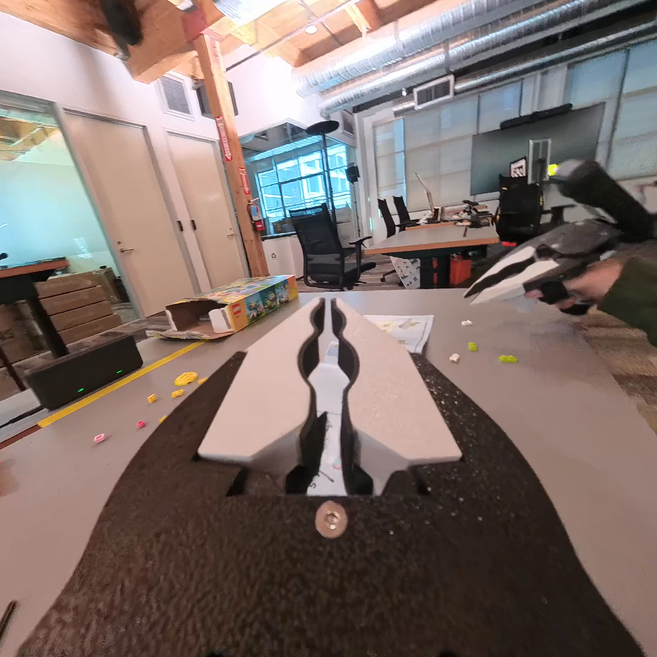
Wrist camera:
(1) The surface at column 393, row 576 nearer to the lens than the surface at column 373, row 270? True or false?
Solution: true
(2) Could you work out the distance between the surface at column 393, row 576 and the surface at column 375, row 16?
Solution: 18.8 feet
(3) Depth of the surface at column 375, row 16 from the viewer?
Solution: 12.4 feet
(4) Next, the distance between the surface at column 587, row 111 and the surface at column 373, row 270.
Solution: 12.6 feet
